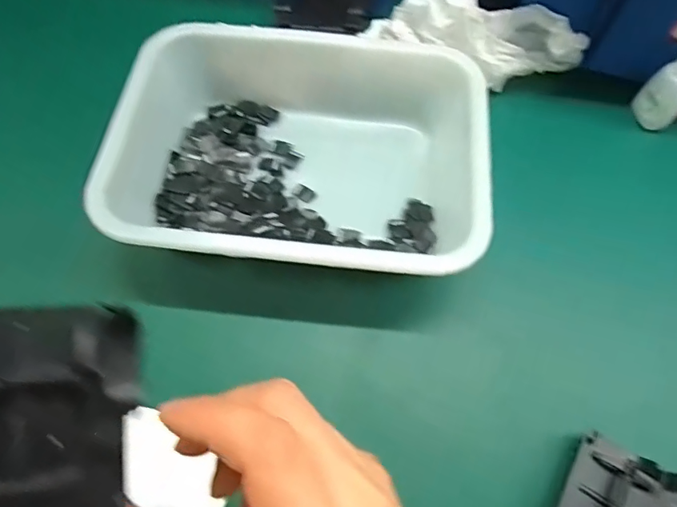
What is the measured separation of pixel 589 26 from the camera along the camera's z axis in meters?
0.385

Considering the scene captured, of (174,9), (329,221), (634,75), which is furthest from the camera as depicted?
(174,9)

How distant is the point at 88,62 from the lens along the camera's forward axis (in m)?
0.689

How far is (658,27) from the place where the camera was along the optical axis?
378 millimetres

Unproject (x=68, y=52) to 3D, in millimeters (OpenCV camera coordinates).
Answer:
(-373, -278, 668)

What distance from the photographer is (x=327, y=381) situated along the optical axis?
327mm

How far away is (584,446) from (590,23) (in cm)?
31.7

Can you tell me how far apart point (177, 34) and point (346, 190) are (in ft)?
0.541

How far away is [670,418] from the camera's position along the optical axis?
12.37 inches

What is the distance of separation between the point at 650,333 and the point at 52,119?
0.736 meters

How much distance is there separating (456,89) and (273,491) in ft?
1.027

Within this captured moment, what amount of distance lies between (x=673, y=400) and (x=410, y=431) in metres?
0.177

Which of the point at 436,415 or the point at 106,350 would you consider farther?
the point at 436,415

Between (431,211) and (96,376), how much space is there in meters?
0.259

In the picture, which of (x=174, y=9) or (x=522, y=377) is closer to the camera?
(x=522, y=377)

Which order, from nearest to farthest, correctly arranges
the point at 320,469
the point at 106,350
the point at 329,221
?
the point at 320,469 < the point at 106,350 < the point at 329,221

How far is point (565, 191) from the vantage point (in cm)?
39.1

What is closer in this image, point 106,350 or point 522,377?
point 106,350

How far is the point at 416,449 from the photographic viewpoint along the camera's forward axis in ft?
1.005

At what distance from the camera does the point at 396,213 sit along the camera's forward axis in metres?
0.364

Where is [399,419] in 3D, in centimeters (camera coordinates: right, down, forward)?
(4.0, 10.7, 31.2)

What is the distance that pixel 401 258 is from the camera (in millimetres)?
292

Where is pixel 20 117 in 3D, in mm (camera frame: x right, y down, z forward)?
(-413, -176, 628)
